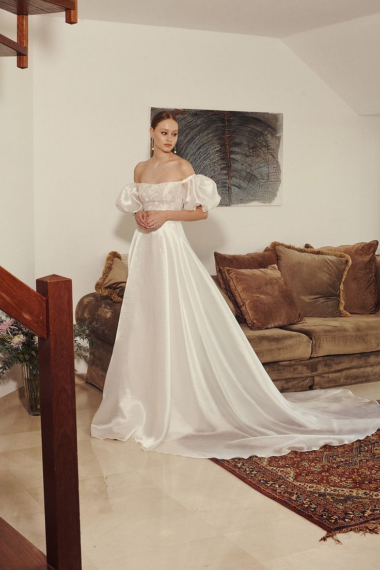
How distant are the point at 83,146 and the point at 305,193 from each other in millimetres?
1981

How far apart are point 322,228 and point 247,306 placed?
5.15 feet

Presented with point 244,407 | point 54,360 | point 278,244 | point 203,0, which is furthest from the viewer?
point 278,244

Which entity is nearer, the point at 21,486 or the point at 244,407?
the point at 21,486

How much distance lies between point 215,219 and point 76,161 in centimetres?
121

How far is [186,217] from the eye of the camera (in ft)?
11.5

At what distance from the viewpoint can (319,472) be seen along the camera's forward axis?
2924 mm

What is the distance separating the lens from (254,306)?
4289 millimetres

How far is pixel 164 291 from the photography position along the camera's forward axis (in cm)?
342

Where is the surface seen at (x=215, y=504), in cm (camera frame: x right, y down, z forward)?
(11, 94, 264)

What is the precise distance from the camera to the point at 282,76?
5188mm

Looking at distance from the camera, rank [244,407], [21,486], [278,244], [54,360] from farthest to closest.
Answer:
[278,244], [244,407], [21,486], [54,360]

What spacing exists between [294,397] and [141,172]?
173 centimetres

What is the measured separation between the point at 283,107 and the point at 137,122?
1310 millimetres

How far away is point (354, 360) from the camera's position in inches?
173

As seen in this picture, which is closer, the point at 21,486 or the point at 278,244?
the point at 21,486

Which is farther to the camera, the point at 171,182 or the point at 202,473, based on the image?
the point at 171,182

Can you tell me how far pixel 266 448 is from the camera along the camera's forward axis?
3.18 m

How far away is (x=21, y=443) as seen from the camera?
3373 millimetres

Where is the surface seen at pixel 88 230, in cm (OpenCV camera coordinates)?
(-76, -41, 466)

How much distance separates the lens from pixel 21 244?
167 inches

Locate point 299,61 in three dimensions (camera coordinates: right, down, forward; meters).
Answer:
(0.93, -1.90, 5.25)

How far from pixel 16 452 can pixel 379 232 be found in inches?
153
